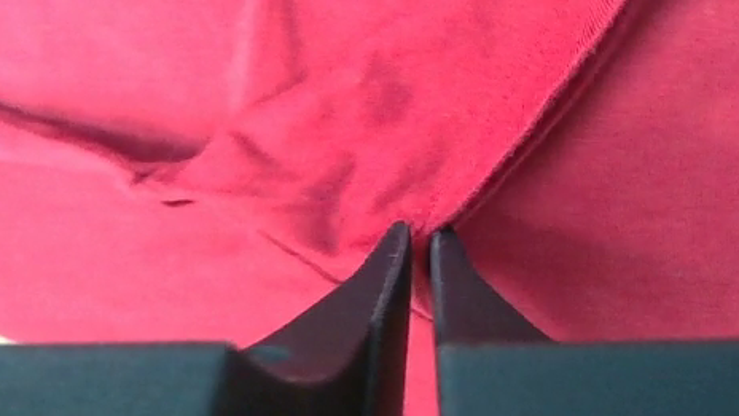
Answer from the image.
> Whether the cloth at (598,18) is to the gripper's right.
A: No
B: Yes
B: Yes
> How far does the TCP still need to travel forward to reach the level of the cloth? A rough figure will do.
2 cm
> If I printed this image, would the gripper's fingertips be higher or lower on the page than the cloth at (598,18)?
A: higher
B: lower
B: lower
